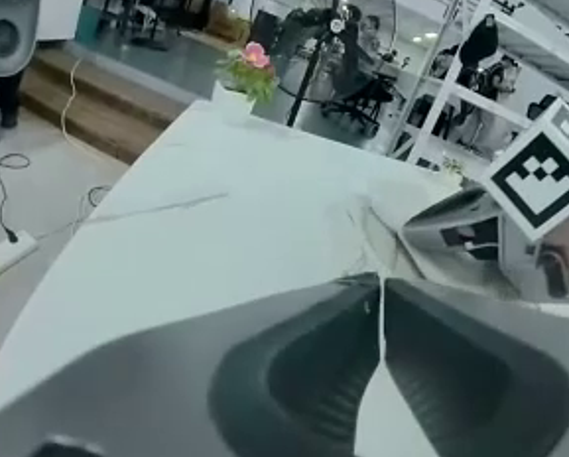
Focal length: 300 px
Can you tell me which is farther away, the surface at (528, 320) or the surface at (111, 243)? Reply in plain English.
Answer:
In terms of distance to the camera, between the surface at (528, 320) and the surface at (111, 243) the larger belongs to the surface at (111, 243).
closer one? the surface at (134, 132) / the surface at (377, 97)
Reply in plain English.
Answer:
Measured from the camera, the closer of the surface at (134, 132) and the surface at (377, 97) is the surface at (134, 132).
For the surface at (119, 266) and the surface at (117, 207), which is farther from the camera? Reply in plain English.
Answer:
Comparing the surface at (119, 266) with the surface at (117, 207), the object at greater depth is the surface at (117, 207).
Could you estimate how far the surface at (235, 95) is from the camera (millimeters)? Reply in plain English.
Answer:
The surface at (235, 95) sits 524 mm from the camera.
